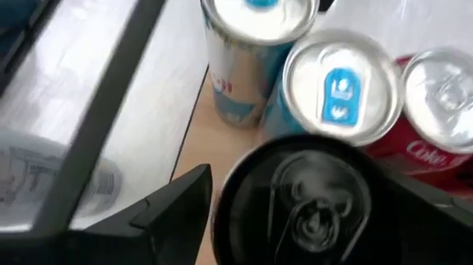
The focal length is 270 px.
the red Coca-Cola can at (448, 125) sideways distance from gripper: 8 centimeters right
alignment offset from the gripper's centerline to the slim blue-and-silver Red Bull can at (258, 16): 1 centimeter left, then 6 centimeters up
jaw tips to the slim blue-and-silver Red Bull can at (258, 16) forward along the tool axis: 3 centimeters
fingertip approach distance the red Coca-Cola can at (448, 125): 2 centimeters
